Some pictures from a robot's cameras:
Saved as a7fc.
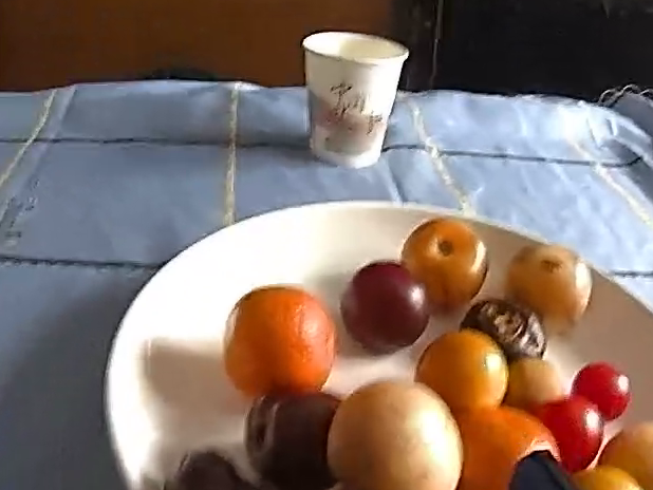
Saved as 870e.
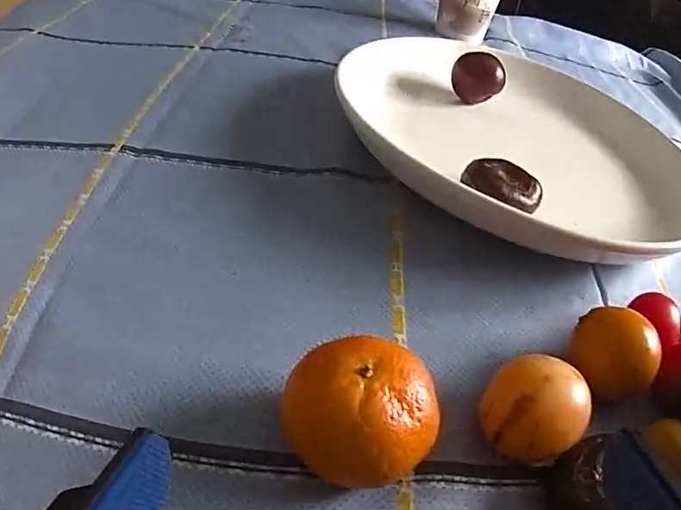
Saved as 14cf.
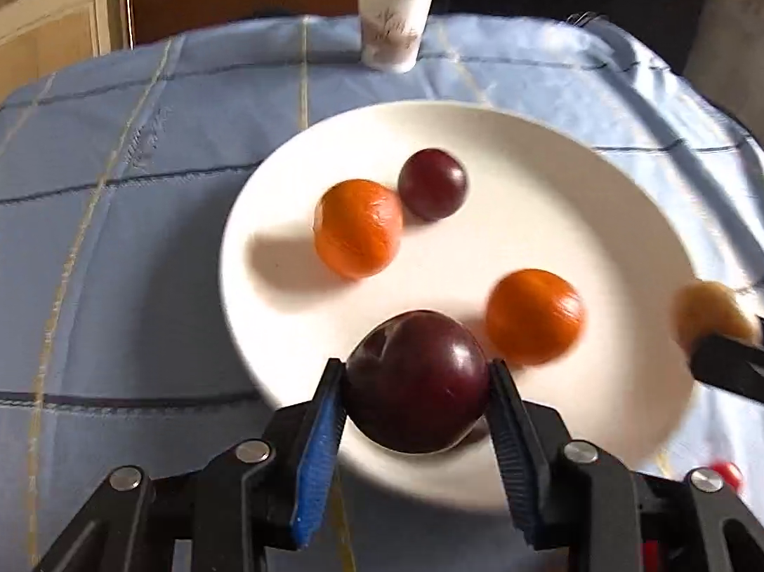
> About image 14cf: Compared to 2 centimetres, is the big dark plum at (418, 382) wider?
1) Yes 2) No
1) Yes
